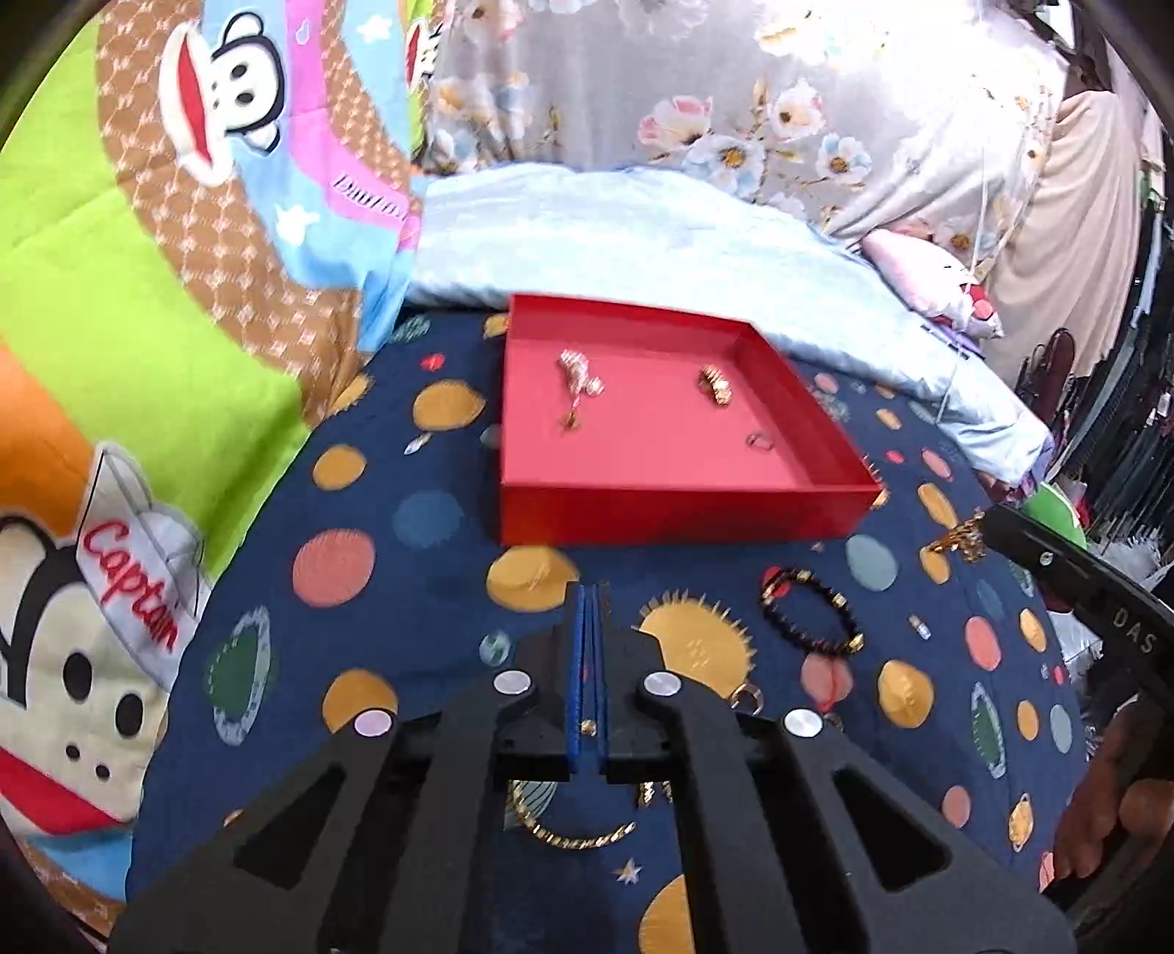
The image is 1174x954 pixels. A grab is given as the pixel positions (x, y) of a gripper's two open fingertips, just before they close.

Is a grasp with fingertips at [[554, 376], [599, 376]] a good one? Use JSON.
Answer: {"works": true}

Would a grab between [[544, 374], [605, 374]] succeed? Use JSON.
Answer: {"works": true}

